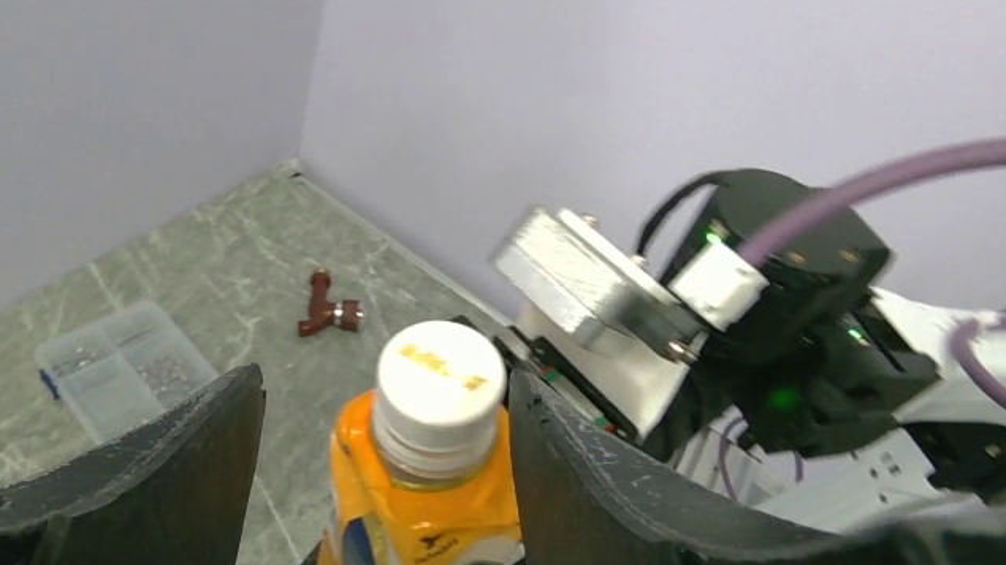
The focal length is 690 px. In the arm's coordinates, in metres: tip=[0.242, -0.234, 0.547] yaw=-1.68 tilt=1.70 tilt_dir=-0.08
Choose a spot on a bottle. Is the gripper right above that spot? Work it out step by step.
Bottle: at (422, 540)
Going straight down, the gripper lands at: (374, 412)
Offset right in the image ≈ 0.019 m
Offset up in the image ≈ -0.014 m
Image right, in the arm's axes = (cos(yaw), sin(yaw)) = (cos(-1.68), sin(-1.68)) = (-0.109, -0.994)
Image up, in the arm's axes = (-sin(yaw), cos(yaw)) = (0.994, -0.109)
Move = offset right × image right + offset up × image up = 0.019 × (-0.109, -0.994) + (-0.014) × (0.994, -0.109) = (-0.016, -0.017) m
Goal = tip + move = (0.242, -0.234) + (-0.016, -0.017) = (0.226, -0.251) m
Distance to move = √((-0.016)² + (-0.017)²) = 0.023 m
Lined up (within 0.02 m)? 0.023 ≥ 0.02, so no
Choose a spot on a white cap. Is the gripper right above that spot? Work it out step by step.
White cap: at (441, 363)
Going straight down, the gripper lands at: (374, 412)
Offset right in the image ≈ 0.013 m
Offset up in the image ≈ 0.010 m
Image right, in the arm's axes = (cos(yaw), sin(yaw)) = (cos(-1.68), sin(-1.68)) = (-0.109, -0.994)
Image up, in the arm's axes = (-sin(yaw), cos(yaw)) = (0.994, -0.109)
Move = offset right × image right + offset up × image up = 0.013 × (-0.109, -0.994) + 0.010 × (0.994, -0.109) = (0.009, -0.014) m
Goal = tip + move = (0.242, -0.234) + (0.009, -0.014) = (0.251, -0.248) m
Distance to move = √(0.009² + (-0.014)²) = 0.017 m
Lined up (within 0.02 m)? 0.017 < 0.02, so yes
